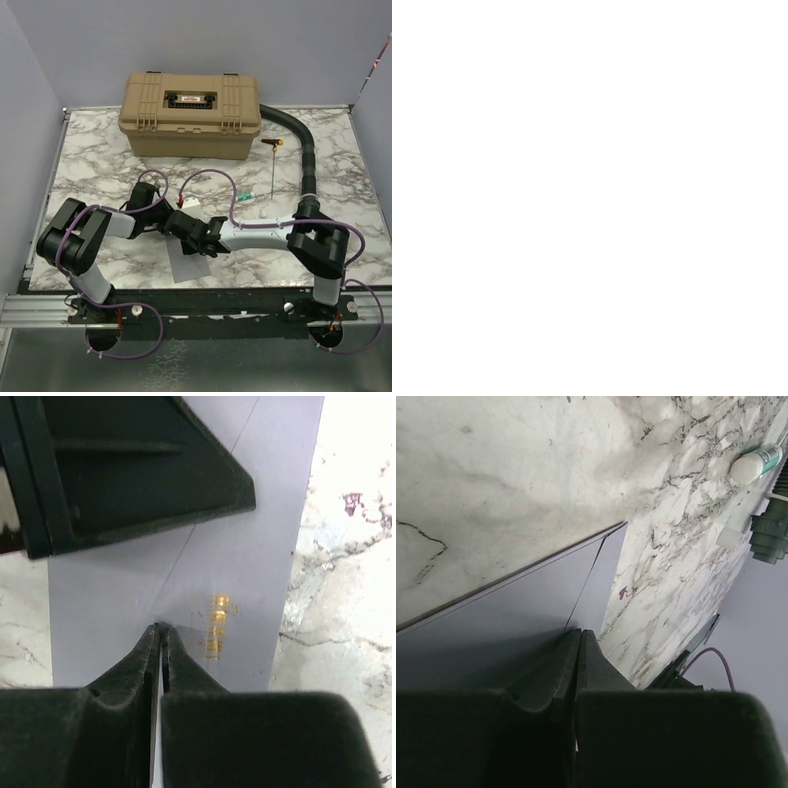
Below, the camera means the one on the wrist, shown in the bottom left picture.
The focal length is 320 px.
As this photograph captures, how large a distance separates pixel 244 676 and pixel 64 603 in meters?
0.10

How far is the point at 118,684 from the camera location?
0.275 feet

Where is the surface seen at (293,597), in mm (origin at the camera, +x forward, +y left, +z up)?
(142, -42, -2)

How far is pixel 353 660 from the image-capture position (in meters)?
0.15

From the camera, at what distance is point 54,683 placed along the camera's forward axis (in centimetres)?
16.9

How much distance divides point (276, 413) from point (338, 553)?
0.197 ft

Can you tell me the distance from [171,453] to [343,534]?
7.8 centimetres

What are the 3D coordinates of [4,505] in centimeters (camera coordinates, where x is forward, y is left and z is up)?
(6.3, 3.9, 1.8)

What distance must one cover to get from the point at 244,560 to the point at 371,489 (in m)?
0.06

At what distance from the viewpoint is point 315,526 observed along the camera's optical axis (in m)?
0.13

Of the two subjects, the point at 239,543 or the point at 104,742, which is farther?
the point at 239,543

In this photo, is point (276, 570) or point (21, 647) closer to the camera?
point (276, 570)

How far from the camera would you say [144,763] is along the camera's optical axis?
6.8cm

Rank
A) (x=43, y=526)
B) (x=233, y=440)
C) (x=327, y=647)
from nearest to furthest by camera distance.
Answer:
(x=43, y=526)
(x=233, y=440)
(x=327, y=647)

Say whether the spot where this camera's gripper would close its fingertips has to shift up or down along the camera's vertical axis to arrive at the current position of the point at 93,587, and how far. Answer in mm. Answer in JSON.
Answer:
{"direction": "up", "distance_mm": 23}

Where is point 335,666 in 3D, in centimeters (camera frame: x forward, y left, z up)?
(14.9, -6.4, -3.4)

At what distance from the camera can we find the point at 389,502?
0.419 feet

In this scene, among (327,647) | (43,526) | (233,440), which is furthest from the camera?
(327,647)

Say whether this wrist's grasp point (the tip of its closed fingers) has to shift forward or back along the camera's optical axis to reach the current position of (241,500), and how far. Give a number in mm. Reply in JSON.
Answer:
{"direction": "back", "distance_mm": 30}

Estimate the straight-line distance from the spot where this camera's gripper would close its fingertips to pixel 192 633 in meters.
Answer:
0.01

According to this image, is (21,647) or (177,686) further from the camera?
(21,647)

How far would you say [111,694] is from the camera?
76mm

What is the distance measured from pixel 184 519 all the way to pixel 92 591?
7.1 cm

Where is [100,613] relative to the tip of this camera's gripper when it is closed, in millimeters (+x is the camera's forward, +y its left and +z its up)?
(5, 32, 10)

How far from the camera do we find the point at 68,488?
0.08 metres

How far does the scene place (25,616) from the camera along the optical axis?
6.24 inches

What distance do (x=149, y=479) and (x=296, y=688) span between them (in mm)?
116
